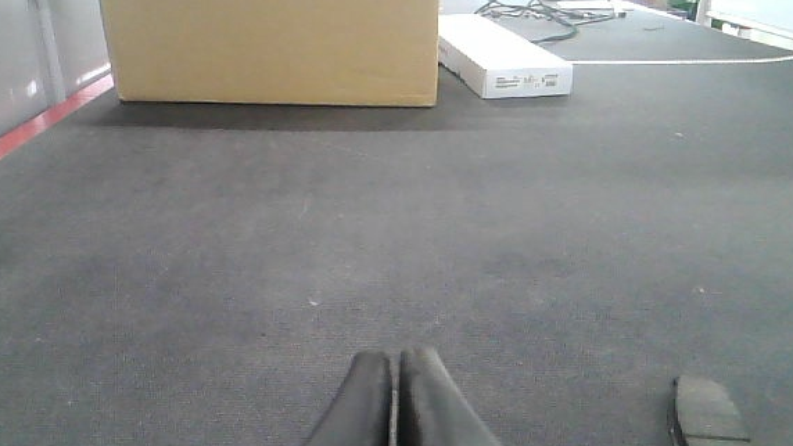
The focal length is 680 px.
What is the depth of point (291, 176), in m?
0.715
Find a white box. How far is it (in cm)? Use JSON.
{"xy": [497, 61], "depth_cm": 105.7}
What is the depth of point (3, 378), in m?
0.402
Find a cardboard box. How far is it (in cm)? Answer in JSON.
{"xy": [222, 11], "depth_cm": 92.7}
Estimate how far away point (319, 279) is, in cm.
51.0
